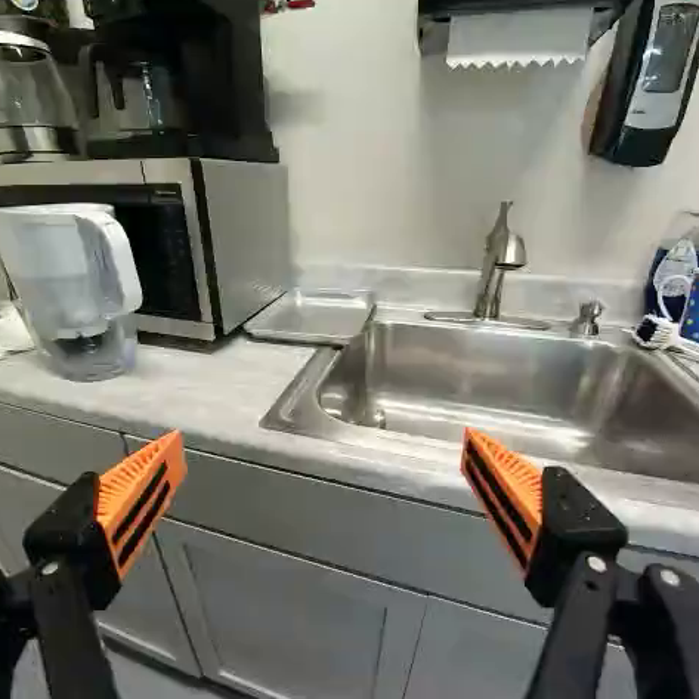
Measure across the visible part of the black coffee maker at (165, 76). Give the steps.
True span ≈ 30.7 cm
Endpoints: (83, 76), (262, 76)
Span in the image = 262 − 83 = 179 px
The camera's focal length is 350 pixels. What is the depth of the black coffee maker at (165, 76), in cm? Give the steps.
Depth = focal length × true span / span in the image = 350 × 30.7 / 179 = 60.0 cm
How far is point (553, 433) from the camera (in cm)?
71.8
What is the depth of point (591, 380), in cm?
69.1
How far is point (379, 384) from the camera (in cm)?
81.9
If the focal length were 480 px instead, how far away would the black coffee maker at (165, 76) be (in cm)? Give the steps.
Depth = focal length × true span / span in the image = 480 × 30.7 / 179 = 82.3 cm
